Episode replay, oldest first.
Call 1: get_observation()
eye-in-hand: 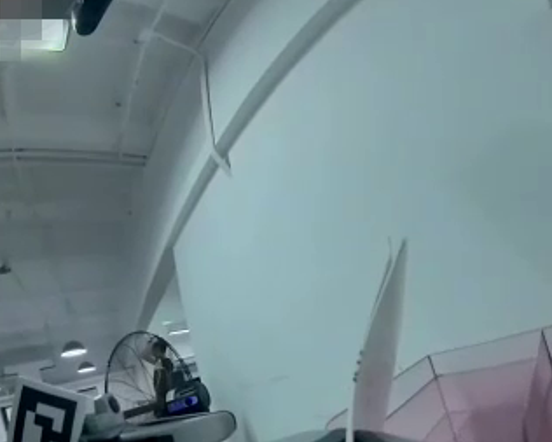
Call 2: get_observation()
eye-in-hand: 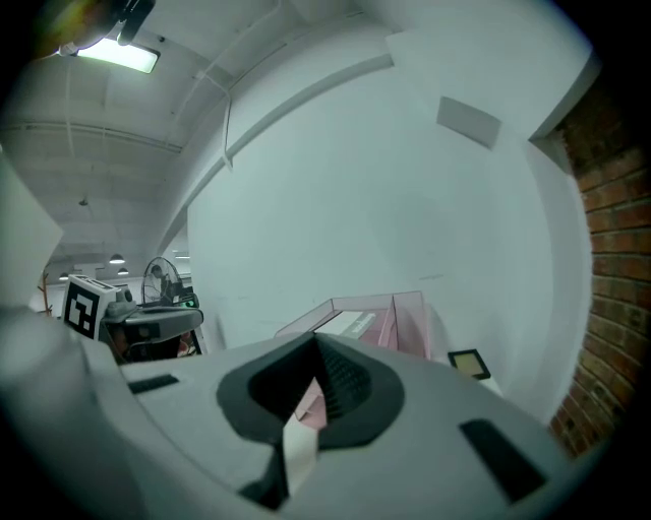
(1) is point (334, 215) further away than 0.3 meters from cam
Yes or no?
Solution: yes
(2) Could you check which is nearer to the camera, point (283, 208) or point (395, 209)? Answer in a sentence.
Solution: In the comparison between point (283, 208) and point (395, 209), the closer to the camera is point (395, 209).
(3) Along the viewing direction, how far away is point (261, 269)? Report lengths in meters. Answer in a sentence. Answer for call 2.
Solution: The camera sees point (261, 269) at a depth of 0.80 meters.
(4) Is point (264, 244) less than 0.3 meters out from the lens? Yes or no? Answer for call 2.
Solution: no
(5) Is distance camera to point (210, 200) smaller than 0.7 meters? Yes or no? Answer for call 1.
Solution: no
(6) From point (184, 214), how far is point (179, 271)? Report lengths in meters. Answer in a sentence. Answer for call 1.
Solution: As the crow flies, point (184, 214) to point (179, 271) is 0.44 meters.
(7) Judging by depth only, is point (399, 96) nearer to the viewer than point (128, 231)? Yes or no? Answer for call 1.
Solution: yes
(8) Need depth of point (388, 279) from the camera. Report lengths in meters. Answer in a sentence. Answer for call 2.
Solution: The estimated depth of point (388, 279) from the camera is 0.52 meters.
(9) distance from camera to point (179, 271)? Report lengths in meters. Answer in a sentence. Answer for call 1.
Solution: Along the camera's viewing axis, point (179, 271) is 1.87 meters out.
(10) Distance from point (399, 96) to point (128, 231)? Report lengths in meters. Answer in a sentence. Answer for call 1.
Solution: Going straight from point (128, 231) to point (399, 96) covers 3.62 meters.
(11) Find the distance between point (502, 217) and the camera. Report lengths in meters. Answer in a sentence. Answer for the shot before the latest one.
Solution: The image puts point (502, 217) at a depth of 0.37 meters.
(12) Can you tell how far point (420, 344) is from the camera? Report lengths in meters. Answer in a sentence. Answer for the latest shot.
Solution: Point (420, 344) appears at a camera distance of 0.45 meters.
